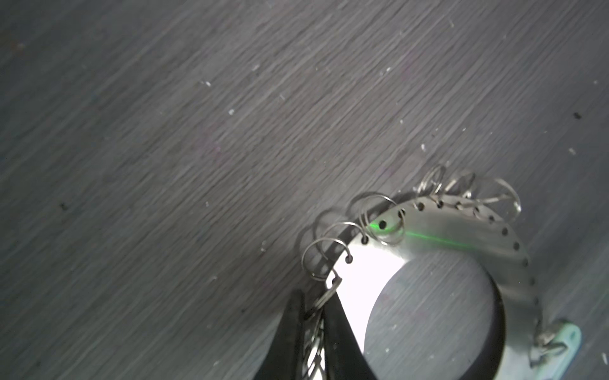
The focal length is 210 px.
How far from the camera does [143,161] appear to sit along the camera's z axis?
0.089m

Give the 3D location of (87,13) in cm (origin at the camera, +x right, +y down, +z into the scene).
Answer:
(-8.8, -6.1, 8.3)

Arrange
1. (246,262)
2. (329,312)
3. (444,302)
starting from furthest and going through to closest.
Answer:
(444,302)
(246,262)
(329,312)

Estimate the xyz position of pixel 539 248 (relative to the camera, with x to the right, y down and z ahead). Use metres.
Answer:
(0.138, 0.039, 0.129)

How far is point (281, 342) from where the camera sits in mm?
66

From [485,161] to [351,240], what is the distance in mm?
87

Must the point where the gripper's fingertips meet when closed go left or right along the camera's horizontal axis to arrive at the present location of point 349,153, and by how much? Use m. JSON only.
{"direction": "right", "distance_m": 0.019}

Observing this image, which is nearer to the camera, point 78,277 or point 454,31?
point 78,277

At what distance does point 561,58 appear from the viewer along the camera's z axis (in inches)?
4.95

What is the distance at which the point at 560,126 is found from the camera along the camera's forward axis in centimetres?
12.8

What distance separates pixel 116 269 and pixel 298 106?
0.335 ft

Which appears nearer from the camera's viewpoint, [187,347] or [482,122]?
[187,347]

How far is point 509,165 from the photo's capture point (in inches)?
4.83

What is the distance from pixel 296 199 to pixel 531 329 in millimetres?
159

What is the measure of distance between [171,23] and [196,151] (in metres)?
0.050

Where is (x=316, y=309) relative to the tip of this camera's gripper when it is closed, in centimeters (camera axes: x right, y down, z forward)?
(0.3, 0.7, 0.8)

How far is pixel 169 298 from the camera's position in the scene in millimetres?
93

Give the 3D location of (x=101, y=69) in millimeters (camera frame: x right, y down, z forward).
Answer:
(-84, -42, 85)

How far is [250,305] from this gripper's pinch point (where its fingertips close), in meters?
0.029

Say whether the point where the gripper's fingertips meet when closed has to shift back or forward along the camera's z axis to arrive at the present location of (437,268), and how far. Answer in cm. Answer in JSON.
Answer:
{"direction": "forward", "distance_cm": 2.3}

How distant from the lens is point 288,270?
0.102 metres

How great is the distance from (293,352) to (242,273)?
0.044 m

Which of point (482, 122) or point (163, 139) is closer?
point (163, 139)

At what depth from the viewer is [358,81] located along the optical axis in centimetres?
10.4

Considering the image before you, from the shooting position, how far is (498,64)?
0.118 m

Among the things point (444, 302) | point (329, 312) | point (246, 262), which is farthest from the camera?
point (444, 302)

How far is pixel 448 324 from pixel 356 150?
107 mm
